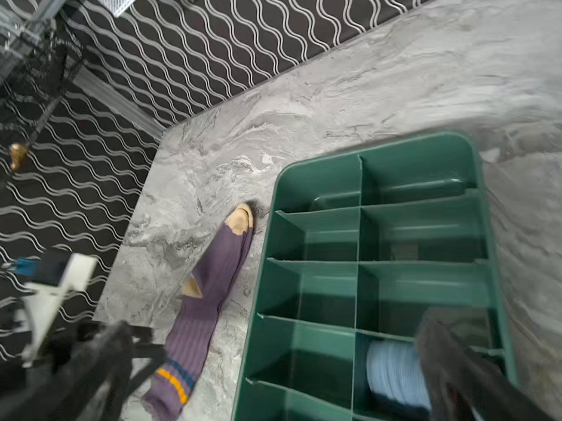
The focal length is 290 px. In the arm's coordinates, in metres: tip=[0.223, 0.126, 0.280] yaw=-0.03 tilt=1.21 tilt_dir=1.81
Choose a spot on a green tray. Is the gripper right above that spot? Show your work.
Green tray: at (380, 239)
Where the gripper would land: (442, 383)
Error right in the image ≈ -0.025 m
Error up in the image ≈ 0.140 m
Image right, in the arm's axes = (cos(yaw), sin(yaw)) = (cos(-0.03), sin(-0.03)) = (1.000, -0.030)
Image up, in the arm's axes = (-sin(yaw), cos(yaw)) = (0.030, 1.000)
Move = error right * image right + error up * image up = -0.025 * (1.000, -0.030) + 0.140 * (0.030, 1.000) = (-0.021, 0.141) m
New position = tip + move = (0.223, 0.126) + (-0.021, 0.141) = (0.202, 0.267) m
Distance to move = sqrt((-0.021)^2 + 0.141^2) = 0.143 m
Lined up (within 0.02 m)? 0.143 >= 0.02, so no
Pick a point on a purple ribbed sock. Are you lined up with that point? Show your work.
Purple ribbed sock: at (208, 288)
Where the gripper would land: (442, 383)
Error right in the image ≈ -0.329 m
Error up in the image ≈ 0.142 m
Image right, in the arm's axes = (cos(yaw), sin(yaw)) = (cos(-0.03), sin(-0.03)) = (1.000, -0.030)
Image up, in the arm's axes = (-sin(yaw), cos(yaw)) = (0.030, 1.000)
Move = error right * image right + error up * image up = -0.329 * (1.000, -0.030) + 0.142 * (0.030, 1.000) = (-0.325, 0.152) m
New position = tip + move = (0.223, 0.126) + (-0.325, 0.152) = (-0.102, 0.278) m
Distance to move = sqrt((-0.325)^2 + 0.152^2) = 0.359 m
Lined up (within 0.02 m)? 0.359 >= 0.02, so no
